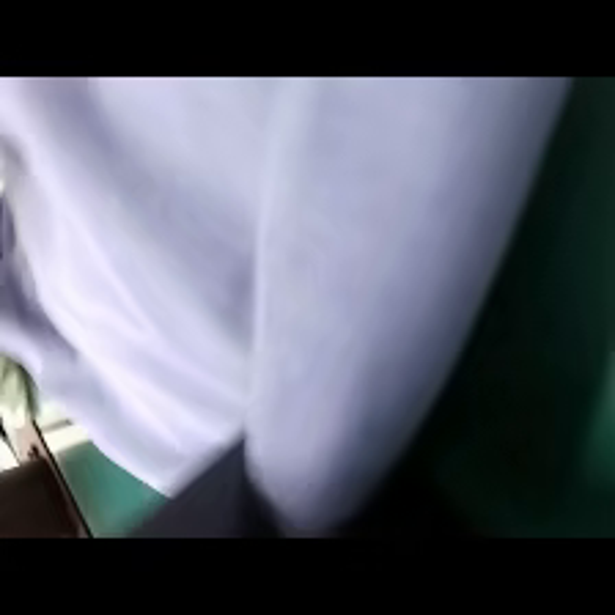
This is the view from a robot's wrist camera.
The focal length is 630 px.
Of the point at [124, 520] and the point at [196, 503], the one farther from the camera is the point at [124, 520].
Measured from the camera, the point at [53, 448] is 55.8 centimeters away.
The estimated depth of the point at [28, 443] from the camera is 62.5 centimeters.
